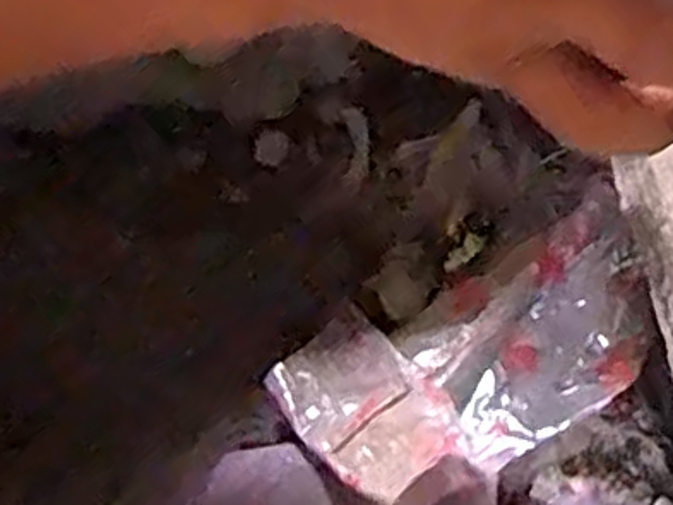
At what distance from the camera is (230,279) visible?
646mm

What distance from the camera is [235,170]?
25.88 inches

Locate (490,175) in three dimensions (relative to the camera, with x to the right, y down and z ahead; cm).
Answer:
(9.8, -4.8, 63.4)

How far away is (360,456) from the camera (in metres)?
0.546

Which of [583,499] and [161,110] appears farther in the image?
[161,110]

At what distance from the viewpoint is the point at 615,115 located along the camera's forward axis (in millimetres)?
243

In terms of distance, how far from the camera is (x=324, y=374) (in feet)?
1.955

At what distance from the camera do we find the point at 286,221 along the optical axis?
650 mm

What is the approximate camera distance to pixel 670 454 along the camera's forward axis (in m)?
0.557

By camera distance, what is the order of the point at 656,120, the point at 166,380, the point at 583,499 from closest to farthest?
the point at 656,120 → the point at 583,499 → the point at 166,380

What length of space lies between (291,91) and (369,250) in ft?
0.370

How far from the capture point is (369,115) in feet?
2.154

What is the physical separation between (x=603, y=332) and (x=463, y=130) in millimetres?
157

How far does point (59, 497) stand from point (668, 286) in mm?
371

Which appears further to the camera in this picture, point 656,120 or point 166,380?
point 166,380

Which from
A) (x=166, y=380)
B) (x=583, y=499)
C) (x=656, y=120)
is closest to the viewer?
(x=656, y=120)

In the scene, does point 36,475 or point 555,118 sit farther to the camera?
point 36,475

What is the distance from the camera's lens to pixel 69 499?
1.976 feet

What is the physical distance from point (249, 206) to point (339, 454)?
7.17 inches

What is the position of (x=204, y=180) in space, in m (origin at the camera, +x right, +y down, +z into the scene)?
(-0.080, -0.044, 0.657)

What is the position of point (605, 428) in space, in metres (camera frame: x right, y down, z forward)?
(0.159, 0.103, 0.574)

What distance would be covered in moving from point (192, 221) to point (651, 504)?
1.087 ft

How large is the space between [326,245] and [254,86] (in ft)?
0.362
